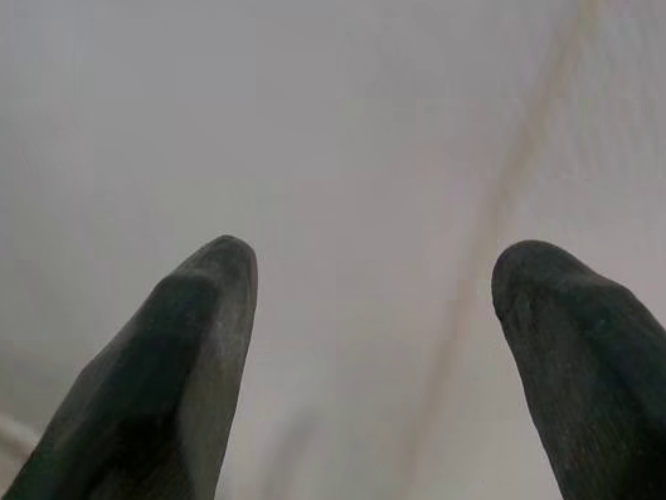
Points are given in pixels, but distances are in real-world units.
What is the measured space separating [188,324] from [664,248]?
0.153 meters

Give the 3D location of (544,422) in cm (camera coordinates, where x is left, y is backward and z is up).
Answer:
(-3.4, -8.3, -2.8)

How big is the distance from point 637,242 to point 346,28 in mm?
114

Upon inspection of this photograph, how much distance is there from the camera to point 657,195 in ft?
0.491

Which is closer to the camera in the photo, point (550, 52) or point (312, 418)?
point (550, 52)

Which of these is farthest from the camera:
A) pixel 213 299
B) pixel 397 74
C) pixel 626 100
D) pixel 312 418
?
pixel 312 418

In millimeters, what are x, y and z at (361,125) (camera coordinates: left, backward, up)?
(-10, -178, 44)

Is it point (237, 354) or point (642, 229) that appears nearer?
point (237, 354)

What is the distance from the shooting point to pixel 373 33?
156mm

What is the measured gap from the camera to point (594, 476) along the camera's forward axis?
67 millimetres

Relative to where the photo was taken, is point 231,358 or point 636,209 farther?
point 636,209

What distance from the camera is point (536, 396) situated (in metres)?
0.086

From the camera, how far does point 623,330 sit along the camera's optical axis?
0.067m

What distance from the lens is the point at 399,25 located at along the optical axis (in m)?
0.151

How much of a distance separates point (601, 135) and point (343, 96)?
0.267ft

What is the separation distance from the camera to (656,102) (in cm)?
13.4

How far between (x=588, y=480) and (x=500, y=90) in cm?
11.4

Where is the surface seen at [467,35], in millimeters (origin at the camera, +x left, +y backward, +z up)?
(-38, -144, 61)

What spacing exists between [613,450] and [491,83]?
0.376 ft

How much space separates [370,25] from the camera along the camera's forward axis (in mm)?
155

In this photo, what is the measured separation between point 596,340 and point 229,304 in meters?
0.052

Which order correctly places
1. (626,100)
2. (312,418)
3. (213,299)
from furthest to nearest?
(312,418)
(626,100)
(213,299)

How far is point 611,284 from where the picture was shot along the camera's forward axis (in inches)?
3.04
